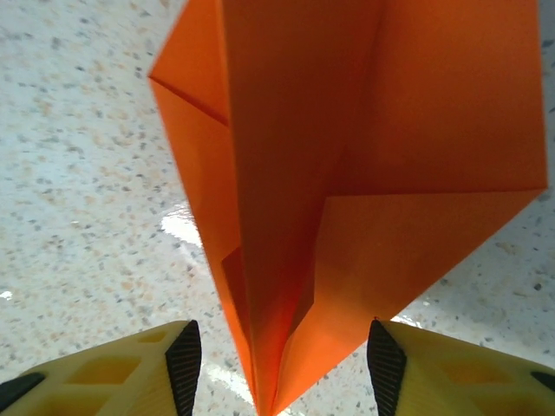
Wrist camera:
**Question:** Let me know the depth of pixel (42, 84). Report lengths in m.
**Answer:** 0.128 meters.

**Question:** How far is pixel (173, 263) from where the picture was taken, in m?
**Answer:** It's about 0.132 meters away.

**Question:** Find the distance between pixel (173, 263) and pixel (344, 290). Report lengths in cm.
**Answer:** They're about 6.9 centimeters apart.

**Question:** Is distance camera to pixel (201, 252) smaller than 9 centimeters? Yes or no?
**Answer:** no

